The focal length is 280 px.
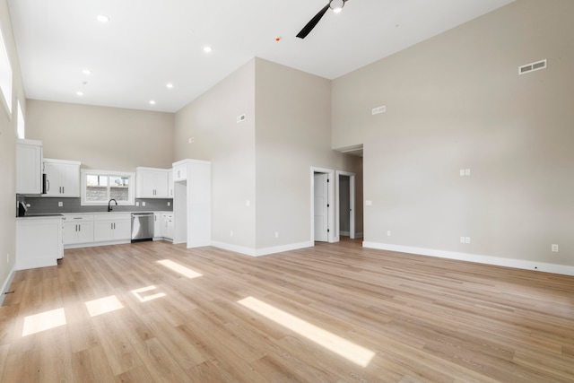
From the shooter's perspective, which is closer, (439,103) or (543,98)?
(543,98)

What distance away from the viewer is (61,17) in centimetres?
452

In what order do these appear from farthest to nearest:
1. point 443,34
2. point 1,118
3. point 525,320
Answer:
1. point 443,34
2. point 1,118
3. point 525,320

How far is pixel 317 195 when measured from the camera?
7.95 metres

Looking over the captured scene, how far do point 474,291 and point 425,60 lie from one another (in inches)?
184

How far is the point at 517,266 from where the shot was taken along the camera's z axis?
184 inches

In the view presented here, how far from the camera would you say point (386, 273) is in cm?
443

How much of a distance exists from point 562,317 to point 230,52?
6.47 metres

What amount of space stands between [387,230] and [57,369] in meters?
5.96

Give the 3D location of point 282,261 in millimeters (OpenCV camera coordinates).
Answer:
(-95, 1351, 5355)

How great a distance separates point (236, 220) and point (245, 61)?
11.8ft

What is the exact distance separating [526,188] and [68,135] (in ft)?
36.1

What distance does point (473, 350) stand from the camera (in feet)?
7.12

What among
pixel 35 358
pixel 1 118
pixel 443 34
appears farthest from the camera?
pixel 443 34

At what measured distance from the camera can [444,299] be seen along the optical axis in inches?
128

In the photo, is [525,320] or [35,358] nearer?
[35,358]

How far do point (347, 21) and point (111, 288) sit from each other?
18.7 ft

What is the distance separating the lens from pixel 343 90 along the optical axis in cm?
731

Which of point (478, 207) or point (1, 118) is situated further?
point (478, 207)

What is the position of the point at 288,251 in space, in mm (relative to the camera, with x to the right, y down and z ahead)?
(31, 1375, 6348)

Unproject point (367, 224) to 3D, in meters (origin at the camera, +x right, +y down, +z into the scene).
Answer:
(1.96, 0.81, 6.78)

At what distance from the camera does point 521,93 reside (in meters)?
4.68

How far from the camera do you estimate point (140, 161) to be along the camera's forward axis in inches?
359
